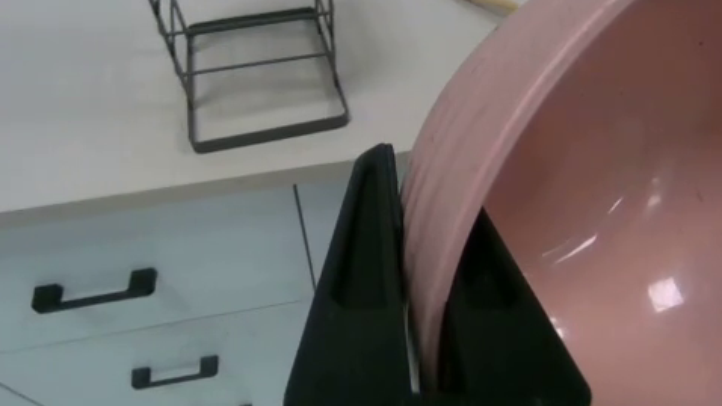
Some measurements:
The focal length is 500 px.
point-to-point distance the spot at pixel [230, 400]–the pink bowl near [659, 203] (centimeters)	65.1
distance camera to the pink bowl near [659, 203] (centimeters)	15.8
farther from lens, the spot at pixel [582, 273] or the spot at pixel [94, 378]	spot at pixel [94, 378]
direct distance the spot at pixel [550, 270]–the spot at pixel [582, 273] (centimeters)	1.1
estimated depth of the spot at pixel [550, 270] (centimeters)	16.0
